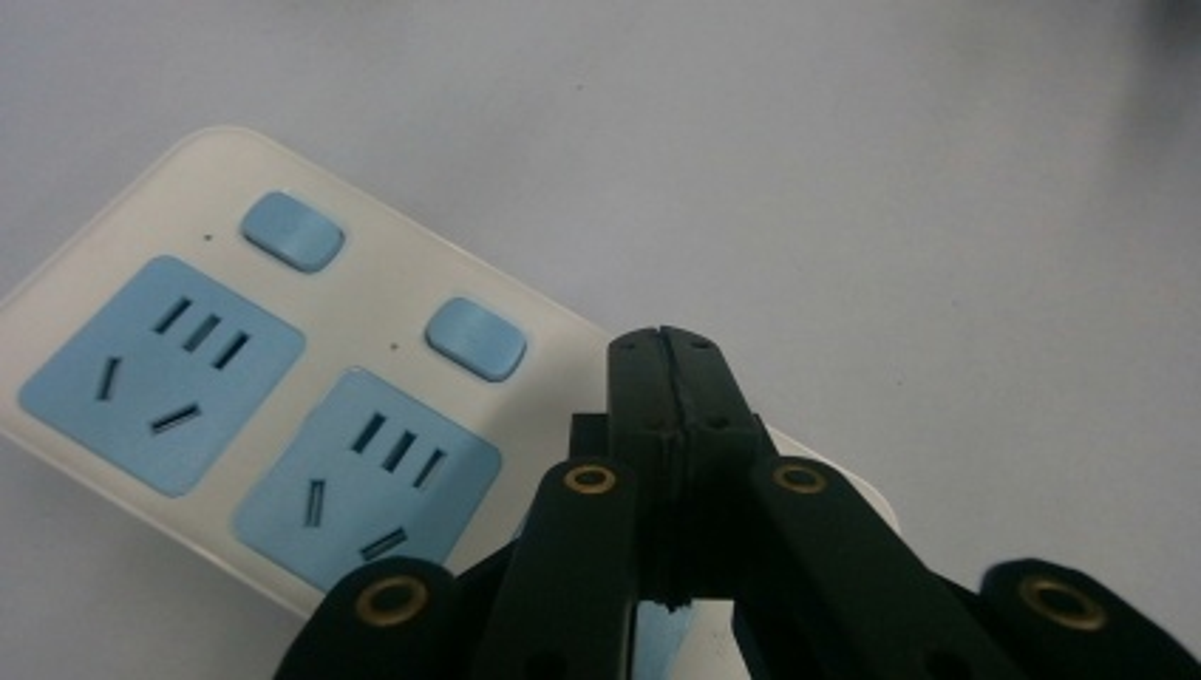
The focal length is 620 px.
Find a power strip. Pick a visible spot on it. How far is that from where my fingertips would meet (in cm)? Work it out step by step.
Where the fingertips would meet: at (653, 381), depth: about 11.4 cm
Power strip: at (284, 375), depth: about 11.1 cm
Ahead = object depth - fingertip depth = 11.1 - 11.4 = -0.3 cm
Right of the fingertips: about -6.7 cm
Down from the fingertips: about -0.1 cm
Total distance = sqrt(ahead^2 + right^2 + down^2) = sqrt((-0.3)^2 + (-6.7)^2 + (-0.1)^2) = 6.7 cm
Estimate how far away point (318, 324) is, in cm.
11.6
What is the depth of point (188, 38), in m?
0.165
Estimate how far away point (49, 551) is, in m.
0.121
